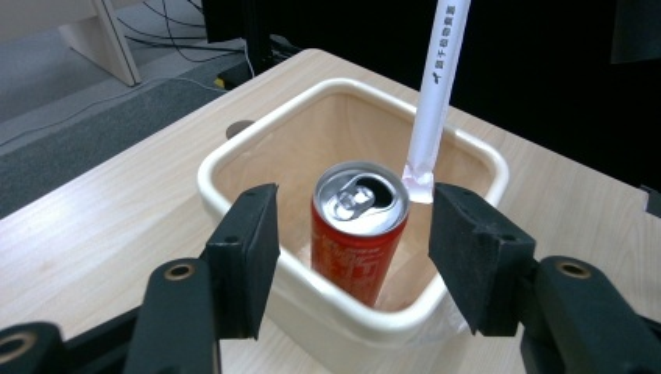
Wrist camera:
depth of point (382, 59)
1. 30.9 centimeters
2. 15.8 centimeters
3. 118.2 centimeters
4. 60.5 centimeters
3

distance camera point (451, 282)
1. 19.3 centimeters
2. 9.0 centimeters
2

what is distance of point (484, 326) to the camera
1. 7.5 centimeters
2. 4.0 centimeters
1

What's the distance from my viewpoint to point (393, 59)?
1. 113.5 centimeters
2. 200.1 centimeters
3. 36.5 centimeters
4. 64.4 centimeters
1

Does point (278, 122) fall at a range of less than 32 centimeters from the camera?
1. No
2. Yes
2

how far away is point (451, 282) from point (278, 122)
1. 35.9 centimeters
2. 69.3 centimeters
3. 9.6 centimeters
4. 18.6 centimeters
4

